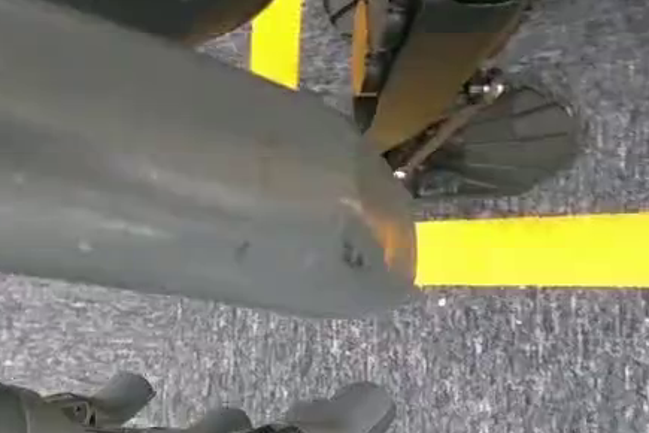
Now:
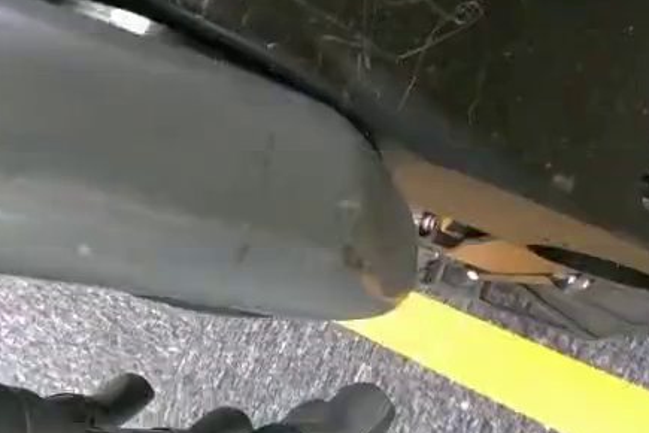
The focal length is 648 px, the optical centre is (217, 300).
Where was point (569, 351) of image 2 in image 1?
[511, 213]
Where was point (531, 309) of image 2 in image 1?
[463, 186]
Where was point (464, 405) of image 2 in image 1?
[442, 302]
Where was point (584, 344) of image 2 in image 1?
[521, 198]
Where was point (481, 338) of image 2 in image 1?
[430, 236]
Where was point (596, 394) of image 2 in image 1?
[551, 239]
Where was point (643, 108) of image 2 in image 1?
out of view
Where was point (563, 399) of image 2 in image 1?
[525, 256]
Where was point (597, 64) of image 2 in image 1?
out of view
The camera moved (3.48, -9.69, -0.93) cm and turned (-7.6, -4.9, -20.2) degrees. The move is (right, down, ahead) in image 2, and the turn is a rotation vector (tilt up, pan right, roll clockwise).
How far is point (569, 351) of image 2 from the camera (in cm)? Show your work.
Match in image 1: (511, 213)
Lens distortion: small
Corrected for the turn = (511, 213) rotated by (7.6, 4.9, 20.2) degrees = (614, 244)
Shift in y = 244 - 351 = -107 px
Pixels from centre = 244 - 300 = -56 px
Depth = (focal length * move down - pixels from centre * move ahead) / shift = (648 * (-9.69) - (-56) * (-0.93)) / (-107) = (-6279.12 - 52.08) / (-107) = -6331.2 / (-107) = 59.2 cm
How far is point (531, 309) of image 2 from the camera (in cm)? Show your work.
Match in image 1: (463, 186)
Lens distortion: small
Corrected for the turn = (463, 186) rotated by (7.6, 4.9, 20.2) degrees = (576, 200)
Shift in y = 200 - 309 = -109 px
Pixels from centre = 200 - 300 = -100 px
Depth = (focal length * move down - pixels from centre * move ahead) / shift = (648 * (-9.69) - (-100) * (-0.93)) / (-109) = (-6279.12 - 93) / (-109) = -6372.12 / (-109) = 58.5 cm
